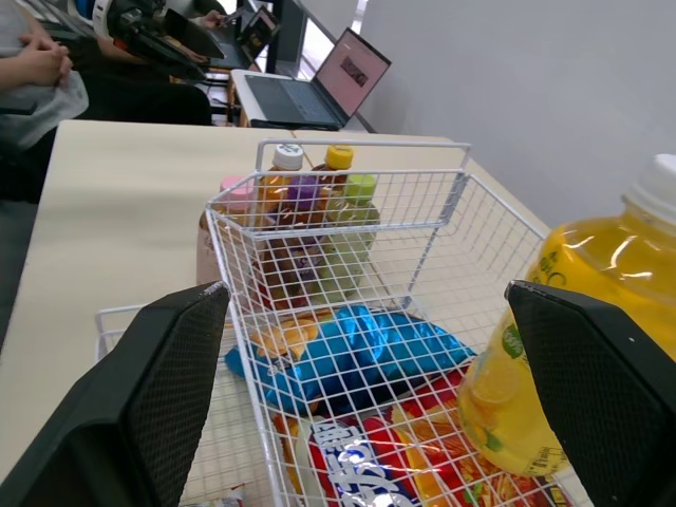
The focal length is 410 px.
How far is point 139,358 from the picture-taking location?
0.06 meters

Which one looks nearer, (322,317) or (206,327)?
(206,327)

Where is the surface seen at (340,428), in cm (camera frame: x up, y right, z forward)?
(-11.8, 0.0, 28.2)

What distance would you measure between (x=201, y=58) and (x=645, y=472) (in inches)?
18.98

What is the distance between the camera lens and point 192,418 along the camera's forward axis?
3.00 inches

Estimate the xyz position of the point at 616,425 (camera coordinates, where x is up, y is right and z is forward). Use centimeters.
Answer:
(-2.7, 4.4, 6.5)

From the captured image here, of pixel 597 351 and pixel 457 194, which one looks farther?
pixel 457 194

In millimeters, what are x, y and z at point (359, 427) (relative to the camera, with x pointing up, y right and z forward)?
(-120, 13, 287)

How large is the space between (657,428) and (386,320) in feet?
0.98

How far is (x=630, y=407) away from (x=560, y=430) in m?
0.02

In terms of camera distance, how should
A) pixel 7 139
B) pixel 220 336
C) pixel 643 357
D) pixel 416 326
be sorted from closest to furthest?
pixel 643 357, pixel 220 336, pixel 416 326, pixel 7 139

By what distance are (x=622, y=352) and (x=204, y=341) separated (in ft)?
0.24

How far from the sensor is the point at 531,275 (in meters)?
0.18

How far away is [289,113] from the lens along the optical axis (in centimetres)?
108.5

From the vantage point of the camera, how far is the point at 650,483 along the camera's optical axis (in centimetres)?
6.0

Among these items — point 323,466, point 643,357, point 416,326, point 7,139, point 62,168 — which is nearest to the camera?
point 643,357

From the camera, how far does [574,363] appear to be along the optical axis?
7.6 cm

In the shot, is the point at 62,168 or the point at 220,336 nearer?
the point at 220,336

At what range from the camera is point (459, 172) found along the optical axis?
324mm

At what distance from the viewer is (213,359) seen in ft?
0.30

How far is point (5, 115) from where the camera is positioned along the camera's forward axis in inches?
36.29

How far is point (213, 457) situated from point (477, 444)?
8.23 inches
